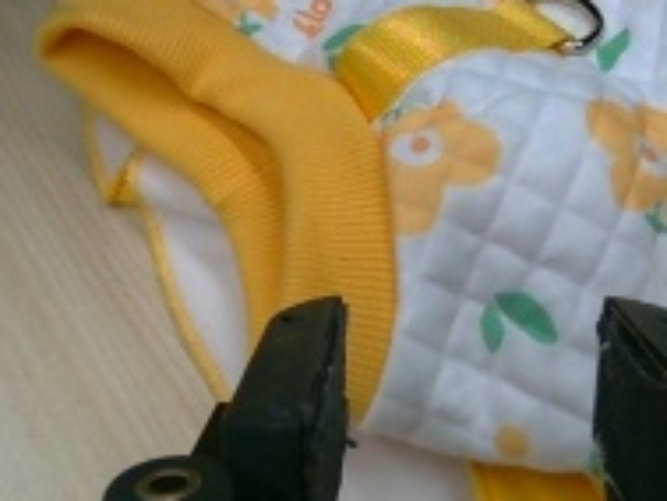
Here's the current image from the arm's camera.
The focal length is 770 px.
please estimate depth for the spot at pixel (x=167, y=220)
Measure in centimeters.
About 19.1 centimeters.

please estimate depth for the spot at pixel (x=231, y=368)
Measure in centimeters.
About 17.1 centimeters.

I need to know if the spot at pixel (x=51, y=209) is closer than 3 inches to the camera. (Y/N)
N.

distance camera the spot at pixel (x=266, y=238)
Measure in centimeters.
About 16.5 centimeters.

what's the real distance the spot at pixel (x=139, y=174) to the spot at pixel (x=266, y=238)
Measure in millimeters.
About 42 millimeters.

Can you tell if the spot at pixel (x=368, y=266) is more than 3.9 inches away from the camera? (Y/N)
Y.

